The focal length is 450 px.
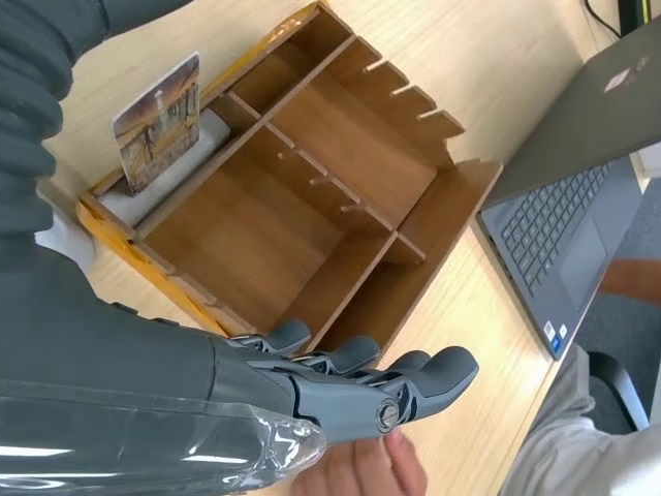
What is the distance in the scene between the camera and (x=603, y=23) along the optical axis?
25.19 inches

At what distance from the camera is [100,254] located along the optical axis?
284 millimetres

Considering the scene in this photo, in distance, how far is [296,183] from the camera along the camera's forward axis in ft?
0.97

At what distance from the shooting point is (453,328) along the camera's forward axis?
0.45 meters

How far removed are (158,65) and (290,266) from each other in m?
0.17

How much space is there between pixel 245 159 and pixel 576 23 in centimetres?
55.9

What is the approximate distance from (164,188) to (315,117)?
0.12 meters

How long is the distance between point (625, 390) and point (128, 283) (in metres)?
0.90

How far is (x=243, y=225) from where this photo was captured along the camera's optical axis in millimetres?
290

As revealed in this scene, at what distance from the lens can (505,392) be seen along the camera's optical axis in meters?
0.49

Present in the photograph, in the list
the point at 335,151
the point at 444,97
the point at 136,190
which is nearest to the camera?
the point at 136,190

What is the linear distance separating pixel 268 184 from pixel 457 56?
11.45 inches

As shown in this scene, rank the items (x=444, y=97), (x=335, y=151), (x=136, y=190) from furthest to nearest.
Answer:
(x=444, y=97) > (x=335, y=151) > (x=136, y=190)

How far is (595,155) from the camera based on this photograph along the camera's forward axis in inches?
13.94

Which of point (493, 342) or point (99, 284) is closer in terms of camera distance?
point (99, 284)

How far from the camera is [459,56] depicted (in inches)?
18.56

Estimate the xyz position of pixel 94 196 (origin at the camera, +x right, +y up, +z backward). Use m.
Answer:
(-0.120, 0.026, -0.230)

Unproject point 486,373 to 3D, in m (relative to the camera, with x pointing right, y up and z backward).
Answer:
(0.170, -0.136, -0.474)

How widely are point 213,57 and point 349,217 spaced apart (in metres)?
0.16

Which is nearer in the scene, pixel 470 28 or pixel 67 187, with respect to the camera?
pixel 67 187

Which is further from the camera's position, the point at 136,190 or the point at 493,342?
the point at 493,342

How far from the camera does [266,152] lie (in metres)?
0.29

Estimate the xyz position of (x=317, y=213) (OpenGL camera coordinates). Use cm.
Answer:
(-0.8, 2.4, -30.9)
